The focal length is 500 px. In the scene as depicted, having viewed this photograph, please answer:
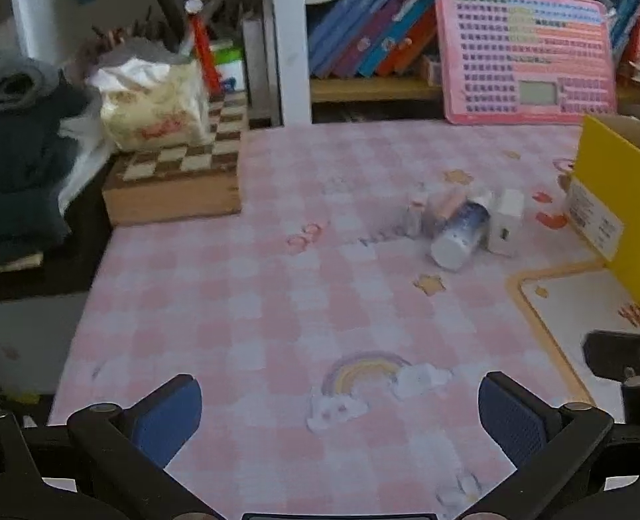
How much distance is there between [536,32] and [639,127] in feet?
1.063

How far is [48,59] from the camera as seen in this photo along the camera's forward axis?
2.318 feet

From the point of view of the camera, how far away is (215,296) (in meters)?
0.405

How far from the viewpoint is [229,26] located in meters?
0.740

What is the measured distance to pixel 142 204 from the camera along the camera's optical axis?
489 mm

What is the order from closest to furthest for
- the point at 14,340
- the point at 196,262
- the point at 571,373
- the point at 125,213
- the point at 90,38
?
the point at 571,373 → the point at 196,262 → the point at 125,213 → the point at 90,38 → the point at 14,340

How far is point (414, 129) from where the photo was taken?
26.64 inches

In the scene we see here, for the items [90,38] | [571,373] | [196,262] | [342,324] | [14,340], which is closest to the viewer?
[571,373]

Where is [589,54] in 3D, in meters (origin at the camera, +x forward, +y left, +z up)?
(0.678, -0.442, 0.342)

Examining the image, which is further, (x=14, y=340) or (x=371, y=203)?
(x=14, y=340)

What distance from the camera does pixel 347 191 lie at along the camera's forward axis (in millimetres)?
539

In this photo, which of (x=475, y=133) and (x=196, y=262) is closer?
(x=196, y=262)

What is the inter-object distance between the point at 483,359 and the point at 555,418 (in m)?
0.252

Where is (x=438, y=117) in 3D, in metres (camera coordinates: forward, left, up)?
(0.721, -0.181, 0.219)

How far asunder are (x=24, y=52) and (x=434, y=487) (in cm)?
79.3

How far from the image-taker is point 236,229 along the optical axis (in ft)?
1.596

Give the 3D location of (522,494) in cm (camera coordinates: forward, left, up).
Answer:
(6.4, -3.0, -3.6)

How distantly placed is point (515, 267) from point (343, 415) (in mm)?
216

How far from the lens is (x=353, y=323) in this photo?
375mm

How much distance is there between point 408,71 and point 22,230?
606mm

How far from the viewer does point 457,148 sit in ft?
2.045

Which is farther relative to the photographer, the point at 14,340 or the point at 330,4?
the point at 14,340

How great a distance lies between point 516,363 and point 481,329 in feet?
0.135
